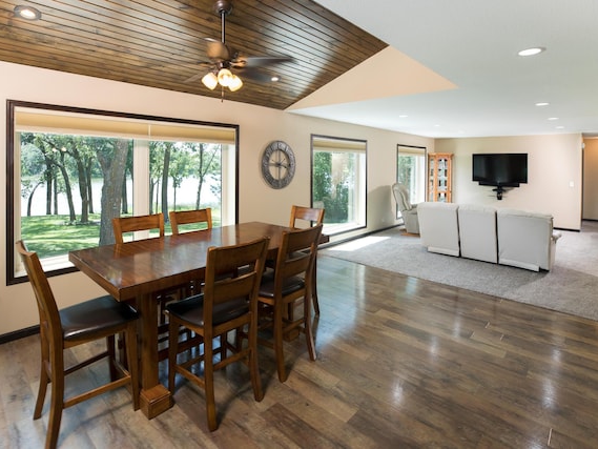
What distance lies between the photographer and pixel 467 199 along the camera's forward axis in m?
9.94

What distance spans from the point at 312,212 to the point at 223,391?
1.95 meters

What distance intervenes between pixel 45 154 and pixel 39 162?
0.09 metres

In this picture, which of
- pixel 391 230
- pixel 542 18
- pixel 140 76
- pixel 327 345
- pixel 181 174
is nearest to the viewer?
pixel 542 18

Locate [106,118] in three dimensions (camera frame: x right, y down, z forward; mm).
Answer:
(-1850, -1021, 3521)

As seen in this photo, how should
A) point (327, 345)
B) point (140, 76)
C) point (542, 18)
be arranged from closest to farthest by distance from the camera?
point (542, 18) → point (327, 345) → point (140, 76)

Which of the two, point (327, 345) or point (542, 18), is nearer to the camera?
point (542, 18)

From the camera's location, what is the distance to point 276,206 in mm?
5492

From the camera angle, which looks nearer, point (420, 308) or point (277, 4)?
point (277, 4)

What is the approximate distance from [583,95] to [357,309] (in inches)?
141

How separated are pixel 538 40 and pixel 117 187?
3.91 metres

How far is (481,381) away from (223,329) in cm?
179

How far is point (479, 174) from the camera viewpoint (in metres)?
9.56

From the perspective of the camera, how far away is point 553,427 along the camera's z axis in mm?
2051

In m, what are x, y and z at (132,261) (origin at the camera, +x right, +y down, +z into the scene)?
(-1.05, 0.23, 2.31)

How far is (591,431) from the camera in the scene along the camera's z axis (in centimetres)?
201

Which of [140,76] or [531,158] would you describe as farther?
[531,158]

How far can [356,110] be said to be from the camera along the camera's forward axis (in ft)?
17.6

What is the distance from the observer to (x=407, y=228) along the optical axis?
25.7 feet

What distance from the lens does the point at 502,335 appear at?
3.18 m

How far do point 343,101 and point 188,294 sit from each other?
3131 millimetres

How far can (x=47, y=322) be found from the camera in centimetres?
191

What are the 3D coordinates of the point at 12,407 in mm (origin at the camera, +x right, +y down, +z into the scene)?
(-1730, 1103, 2207)
